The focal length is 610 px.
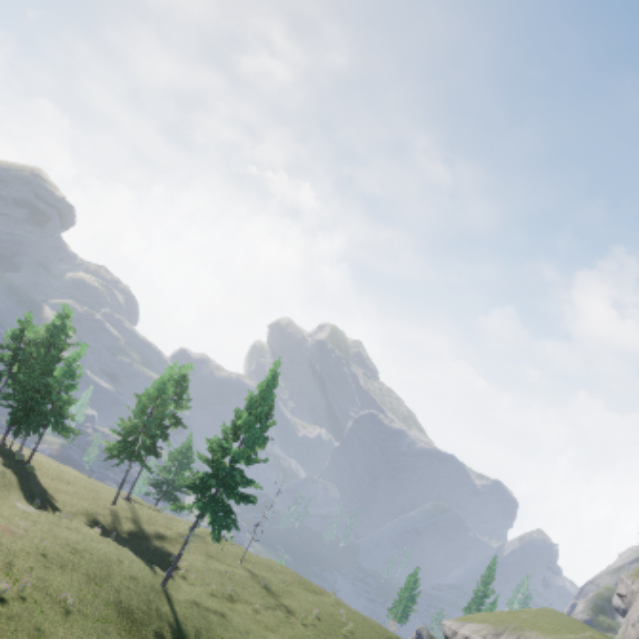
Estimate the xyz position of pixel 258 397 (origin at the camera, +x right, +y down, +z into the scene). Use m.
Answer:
(-3.87, 5.10, 37.24)

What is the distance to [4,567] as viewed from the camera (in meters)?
26.7

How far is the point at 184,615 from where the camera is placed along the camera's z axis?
3334 centimetres

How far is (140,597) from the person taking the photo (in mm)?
32075

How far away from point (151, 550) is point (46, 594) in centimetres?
1875

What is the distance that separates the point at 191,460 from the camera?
70.0m

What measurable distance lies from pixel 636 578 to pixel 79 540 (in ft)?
199

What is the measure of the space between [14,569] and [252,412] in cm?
1627

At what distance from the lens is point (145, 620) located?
30700 millimetres

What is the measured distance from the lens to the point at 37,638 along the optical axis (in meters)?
22.8

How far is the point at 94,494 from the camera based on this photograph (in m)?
51.2

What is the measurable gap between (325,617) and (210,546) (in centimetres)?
1230

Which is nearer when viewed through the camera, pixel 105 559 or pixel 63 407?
pixel 105 559

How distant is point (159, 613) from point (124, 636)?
143 inches

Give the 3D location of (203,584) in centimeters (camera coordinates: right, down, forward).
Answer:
(-848, 1938, 4206)

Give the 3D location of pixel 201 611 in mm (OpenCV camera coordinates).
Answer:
(-7246, 17911, 35220)

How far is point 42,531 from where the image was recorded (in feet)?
108

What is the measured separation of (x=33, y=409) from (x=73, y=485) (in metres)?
7.76

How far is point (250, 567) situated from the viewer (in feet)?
170

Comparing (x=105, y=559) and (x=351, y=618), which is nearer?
(x=105, y=559)
